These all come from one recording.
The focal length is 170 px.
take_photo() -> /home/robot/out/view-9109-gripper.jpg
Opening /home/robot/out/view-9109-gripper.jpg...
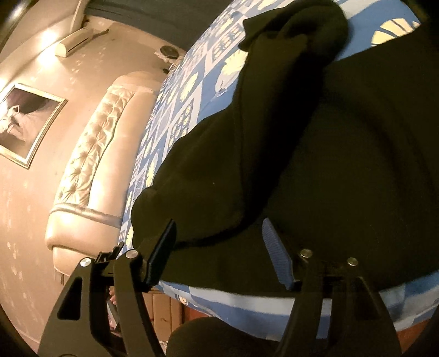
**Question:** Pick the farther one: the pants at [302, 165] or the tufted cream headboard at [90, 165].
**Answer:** tufted cream headboard

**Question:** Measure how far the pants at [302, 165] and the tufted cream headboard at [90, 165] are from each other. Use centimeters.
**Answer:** 130.6

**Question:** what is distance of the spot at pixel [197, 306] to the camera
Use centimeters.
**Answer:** 18.1

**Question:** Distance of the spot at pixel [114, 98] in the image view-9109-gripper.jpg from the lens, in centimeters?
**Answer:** 127.5

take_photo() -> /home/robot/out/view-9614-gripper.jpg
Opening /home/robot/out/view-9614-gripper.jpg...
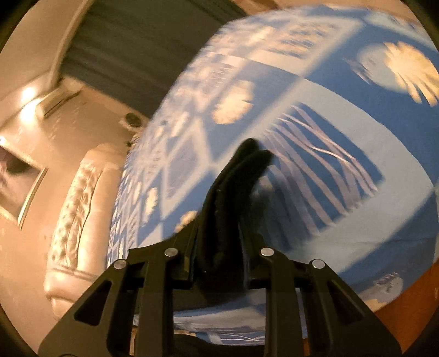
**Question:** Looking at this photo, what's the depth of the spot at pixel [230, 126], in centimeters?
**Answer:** 32.2

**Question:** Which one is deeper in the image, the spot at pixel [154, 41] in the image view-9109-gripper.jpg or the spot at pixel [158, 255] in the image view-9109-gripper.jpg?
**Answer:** spot at pixel [154, 41] in the image view-9109-gripper.jpg

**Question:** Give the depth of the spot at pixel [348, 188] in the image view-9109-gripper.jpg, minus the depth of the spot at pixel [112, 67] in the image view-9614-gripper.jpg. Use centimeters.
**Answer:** -197.5

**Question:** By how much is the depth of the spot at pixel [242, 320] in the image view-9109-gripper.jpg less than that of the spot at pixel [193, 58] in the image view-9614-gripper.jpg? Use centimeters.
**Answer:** 216.9

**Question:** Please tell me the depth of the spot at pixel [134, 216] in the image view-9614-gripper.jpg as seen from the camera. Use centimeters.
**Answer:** 65.5

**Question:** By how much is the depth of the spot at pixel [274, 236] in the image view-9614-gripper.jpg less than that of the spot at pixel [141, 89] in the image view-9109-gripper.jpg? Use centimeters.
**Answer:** 122.3

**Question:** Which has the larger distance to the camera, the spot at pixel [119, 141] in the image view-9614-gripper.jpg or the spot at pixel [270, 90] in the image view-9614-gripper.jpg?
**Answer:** spot at pixel [119, 141] in the image view-9614-gripper.jpg

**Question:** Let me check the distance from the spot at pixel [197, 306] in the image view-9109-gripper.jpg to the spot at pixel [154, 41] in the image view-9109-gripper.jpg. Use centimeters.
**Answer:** 335.3

